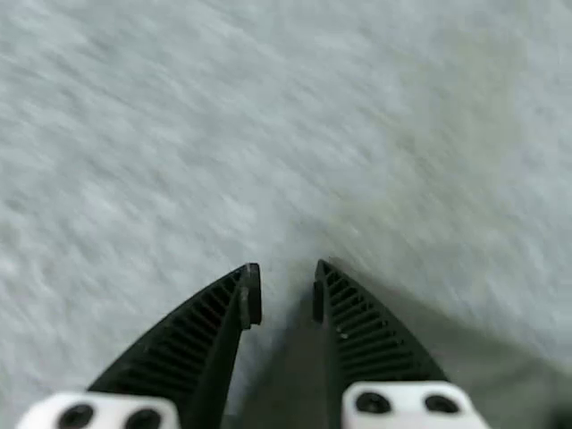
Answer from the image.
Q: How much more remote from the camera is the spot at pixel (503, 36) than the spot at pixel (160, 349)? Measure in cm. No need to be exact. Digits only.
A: 8
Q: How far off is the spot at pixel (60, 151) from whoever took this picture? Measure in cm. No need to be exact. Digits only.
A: 15
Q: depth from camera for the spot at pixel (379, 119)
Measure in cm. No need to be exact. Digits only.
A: 17
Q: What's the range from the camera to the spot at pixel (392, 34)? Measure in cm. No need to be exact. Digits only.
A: 16
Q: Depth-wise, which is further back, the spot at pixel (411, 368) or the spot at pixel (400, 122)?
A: spot at pixel (400, 122)
